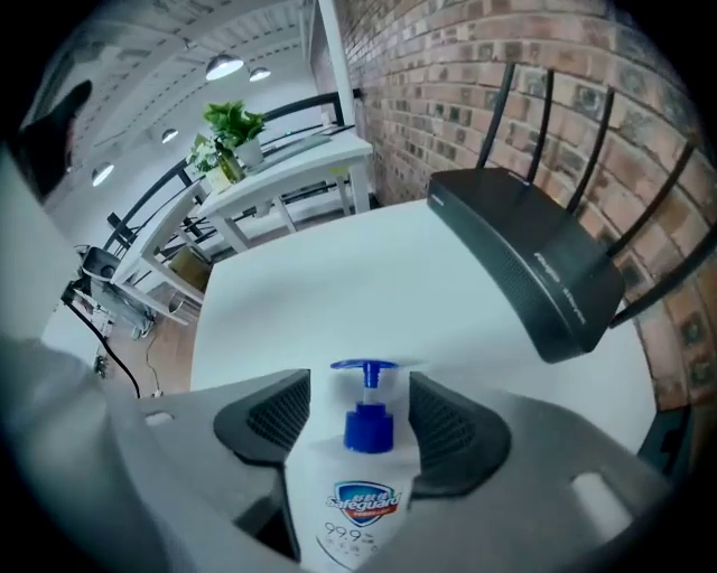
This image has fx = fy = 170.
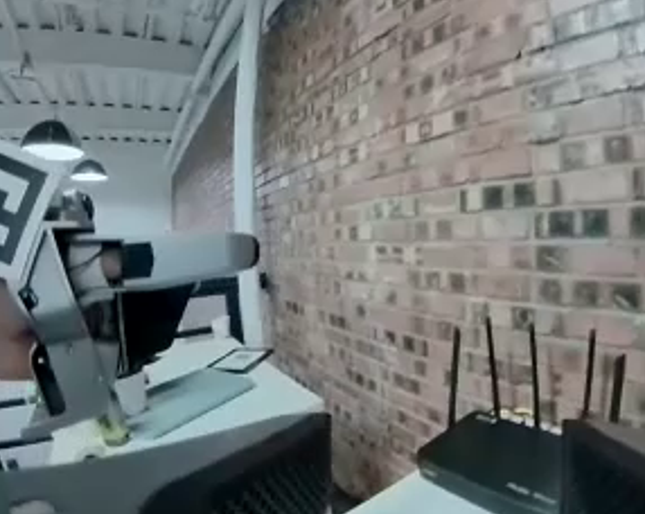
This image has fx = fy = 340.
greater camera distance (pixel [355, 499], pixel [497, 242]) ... pixel [355, 499]
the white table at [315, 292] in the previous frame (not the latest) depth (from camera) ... 165mm
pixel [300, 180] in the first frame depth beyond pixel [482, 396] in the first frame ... 348mm
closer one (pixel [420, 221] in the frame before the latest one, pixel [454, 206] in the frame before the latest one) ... pixel [454, 206] in the frame before the latest one
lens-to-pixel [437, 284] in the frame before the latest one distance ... 150mm
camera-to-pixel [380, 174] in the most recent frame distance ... 911mm
